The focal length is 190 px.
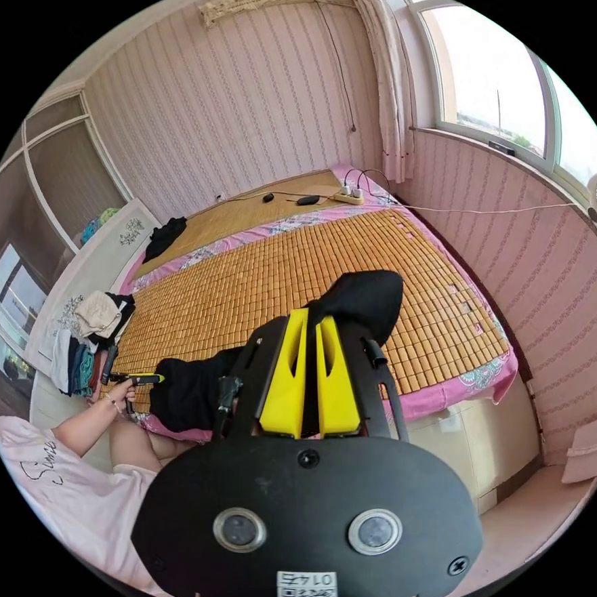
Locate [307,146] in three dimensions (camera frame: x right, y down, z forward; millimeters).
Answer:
(53, -1124, 1158)

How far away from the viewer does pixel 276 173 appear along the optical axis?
1.287 metres

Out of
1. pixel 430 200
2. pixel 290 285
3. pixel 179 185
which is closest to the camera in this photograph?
pixel 290 285

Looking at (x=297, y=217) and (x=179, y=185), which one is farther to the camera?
(x=179, y=185)

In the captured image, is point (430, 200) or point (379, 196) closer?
point (379, 196)

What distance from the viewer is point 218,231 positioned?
990 mm

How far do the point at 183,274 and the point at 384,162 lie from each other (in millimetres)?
1508

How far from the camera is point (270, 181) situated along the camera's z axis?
4.360 ft

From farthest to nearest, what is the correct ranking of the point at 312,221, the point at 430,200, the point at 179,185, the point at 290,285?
the point at 179,185
the point at 430,200
the point at 312,221
the point at 290,285

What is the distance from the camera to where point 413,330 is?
37.6 cm

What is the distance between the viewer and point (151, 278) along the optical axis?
0.923 m

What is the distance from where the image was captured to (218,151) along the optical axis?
1107 mm

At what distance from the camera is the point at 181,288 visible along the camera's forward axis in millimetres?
741

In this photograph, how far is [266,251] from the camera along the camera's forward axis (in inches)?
28.14

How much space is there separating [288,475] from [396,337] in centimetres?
40.8

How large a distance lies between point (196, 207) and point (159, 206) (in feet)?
1.173

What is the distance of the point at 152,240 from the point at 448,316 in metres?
1.771

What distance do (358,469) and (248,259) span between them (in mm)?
741

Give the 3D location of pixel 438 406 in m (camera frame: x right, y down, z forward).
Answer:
(0.278, 0.212, 0.276)

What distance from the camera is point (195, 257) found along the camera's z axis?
875 mm

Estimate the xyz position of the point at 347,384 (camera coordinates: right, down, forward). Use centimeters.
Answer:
(1.9, 3.4, 6.8)

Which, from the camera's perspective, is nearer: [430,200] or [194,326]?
[194,326]

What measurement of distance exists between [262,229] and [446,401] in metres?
0.905
